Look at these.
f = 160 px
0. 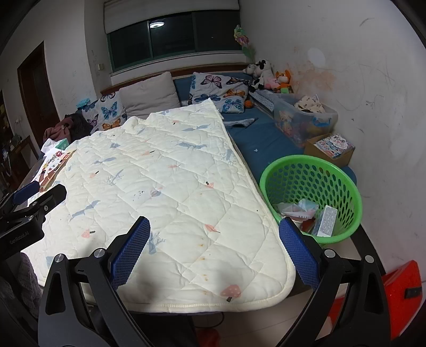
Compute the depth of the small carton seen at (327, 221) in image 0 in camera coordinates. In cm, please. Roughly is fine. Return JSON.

{"value_cm": 34}

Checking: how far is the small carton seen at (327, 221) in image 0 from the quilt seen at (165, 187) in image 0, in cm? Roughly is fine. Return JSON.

{"value_cm": 40}

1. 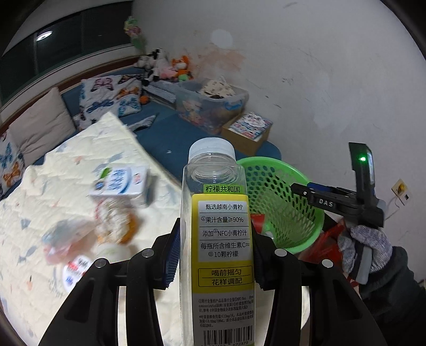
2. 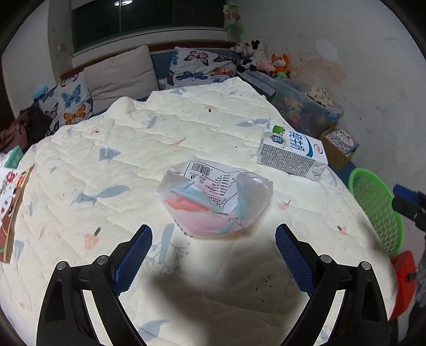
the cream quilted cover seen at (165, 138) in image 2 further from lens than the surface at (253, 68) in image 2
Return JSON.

{"value": false}

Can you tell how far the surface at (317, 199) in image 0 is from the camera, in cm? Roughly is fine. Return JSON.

{"value_cm": 44}

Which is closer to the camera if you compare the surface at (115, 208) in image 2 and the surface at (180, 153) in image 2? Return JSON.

{"value": "surface at (115, 208) in image 2"}

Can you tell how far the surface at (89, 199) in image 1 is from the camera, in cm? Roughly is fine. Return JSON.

{"value_cm": 26}

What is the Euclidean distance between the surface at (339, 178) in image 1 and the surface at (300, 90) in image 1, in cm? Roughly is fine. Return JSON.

{"value_cm": 54}

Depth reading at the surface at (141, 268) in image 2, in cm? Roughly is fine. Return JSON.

{"value_cm": 14}

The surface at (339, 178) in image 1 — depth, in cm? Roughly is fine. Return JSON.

{"value_cm": 74}

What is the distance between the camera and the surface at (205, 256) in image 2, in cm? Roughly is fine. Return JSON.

{"value_cm": 16}

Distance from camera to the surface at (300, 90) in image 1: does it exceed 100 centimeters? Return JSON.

{"value": false}

